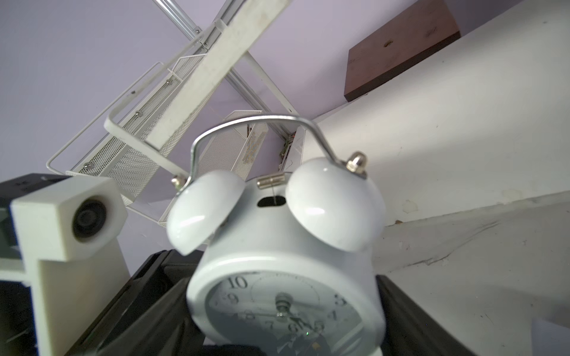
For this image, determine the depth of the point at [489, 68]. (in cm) 18.2 cm.
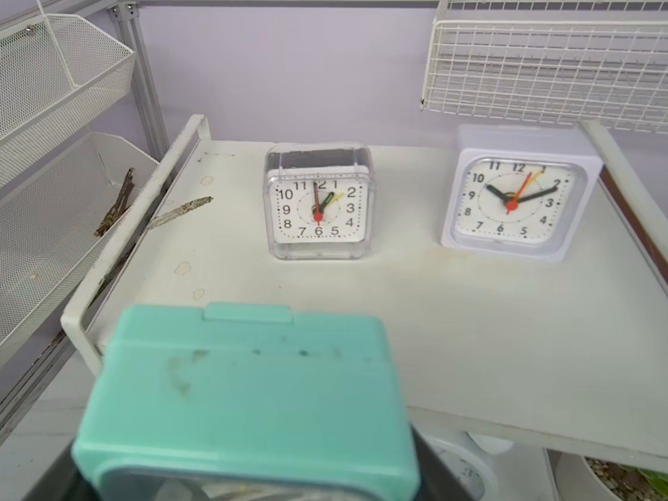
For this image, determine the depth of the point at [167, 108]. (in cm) 69.3 cm.
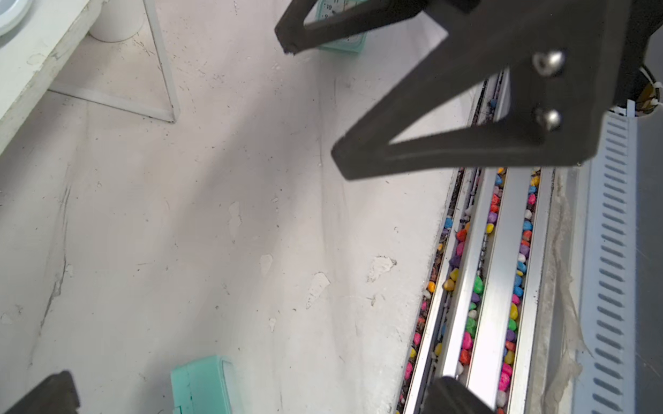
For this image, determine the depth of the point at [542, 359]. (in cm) 32.6 cm.
